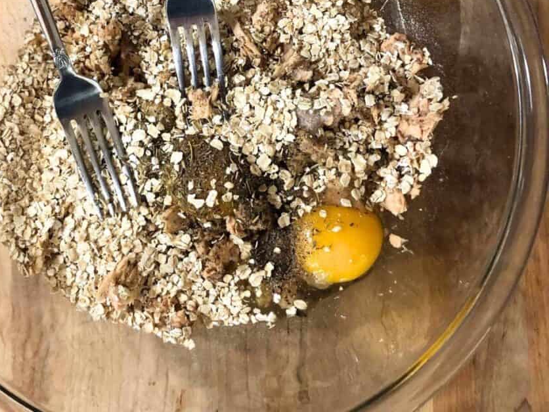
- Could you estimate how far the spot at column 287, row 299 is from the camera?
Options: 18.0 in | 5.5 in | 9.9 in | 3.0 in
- 18.0 in
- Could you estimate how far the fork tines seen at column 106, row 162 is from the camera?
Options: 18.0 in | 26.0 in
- 18.0 in
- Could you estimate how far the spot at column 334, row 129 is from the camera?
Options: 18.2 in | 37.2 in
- 18.2 in
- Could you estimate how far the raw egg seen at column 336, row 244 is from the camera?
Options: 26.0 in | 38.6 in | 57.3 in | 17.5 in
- 17.5 in
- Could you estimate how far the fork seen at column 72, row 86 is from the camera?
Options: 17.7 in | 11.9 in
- 17.7 in
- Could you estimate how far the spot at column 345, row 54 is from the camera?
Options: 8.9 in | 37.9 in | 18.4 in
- 18.4 in
